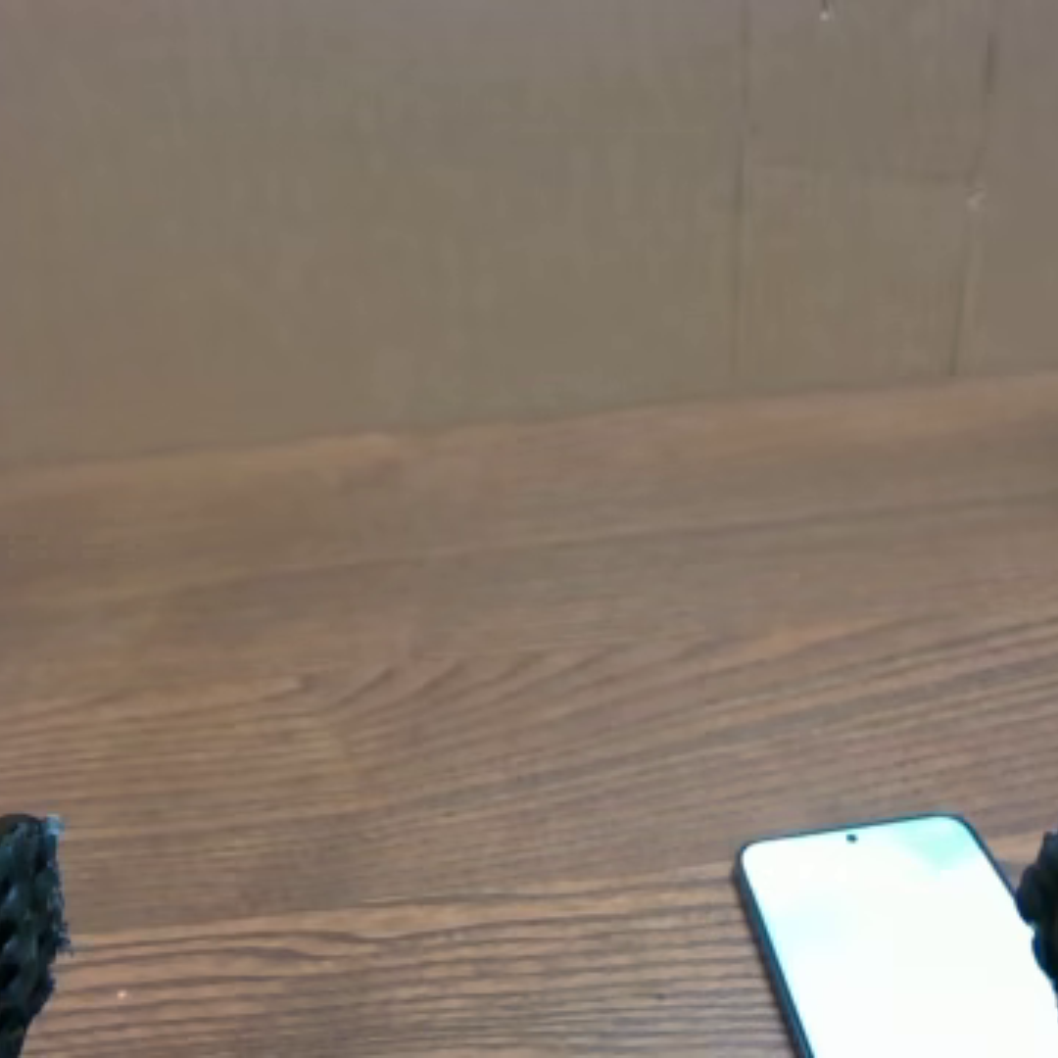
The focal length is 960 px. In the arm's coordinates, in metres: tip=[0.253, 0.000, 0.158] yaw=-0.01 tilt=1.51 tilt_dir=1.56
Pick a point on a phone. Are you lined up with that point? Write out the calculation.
Phone: at (891, 930)
Where the gripper would land, going straight down: below the image
Error right in the image: about 0.097 m
Error up in the image: about 0.113 m
Image right, in the arm's axes = (cos(yaw), sin(yaw)) = (cos(-0.01), sin(-0.01)) = (1.000, -0.010)
Image up, in the arm's axes = (-sin(yaw), cos(yaw)) = (0.010, 1.000)
Move = error right * image right + error up * image up = 0.097 * (1.000, -0.010) + 0.113 * (0.010, 1.000) = (0.098, 0.112) m
Target = tip + move = (0.253, 0.000) + (0.098, 0.112) = (0.351, 0.112) m
Distance to move = sqrt(0.098^2 + 0.112^2) = 0.149 m
Lined up (within 0.02 m)? 0.149 >= 0.02, so no
